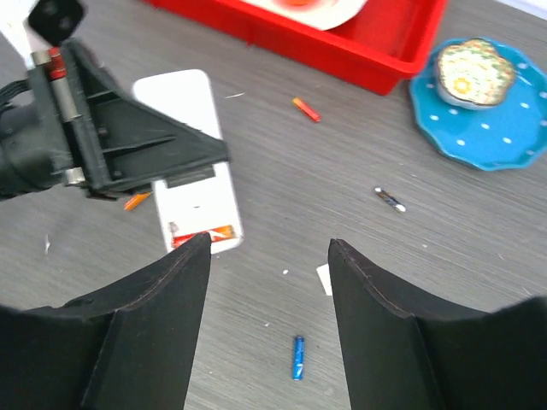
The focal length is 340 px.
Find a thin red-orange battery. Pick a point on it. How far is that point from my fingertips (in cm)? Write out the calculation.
Where the fingertips would meet: at (268, 245), depth ~ 14.9 cm
Thin red-orange battery: at (297, 102), depth ~ 43.6 cm
Ahead = object depth - fingertip depth = 43.6 - 14.9 = 28.7 cm
Right of the fingertips ~ 3.2 cm
Down from the fingertips ~ -15.2 cm
Total distance = sqrt(ahead**2 + right**2 + down**2) = sqrt(28.7**2 + 3.2**2 + (-15.2)**2) = 32.6 cm
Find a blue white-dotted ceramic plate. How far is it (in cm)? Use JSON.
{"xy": [504, 137], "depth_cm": 43.6}
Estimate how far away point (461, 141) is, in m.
0.431
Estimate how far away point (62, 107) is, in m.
0.203
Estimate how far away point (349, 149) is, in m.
0.432
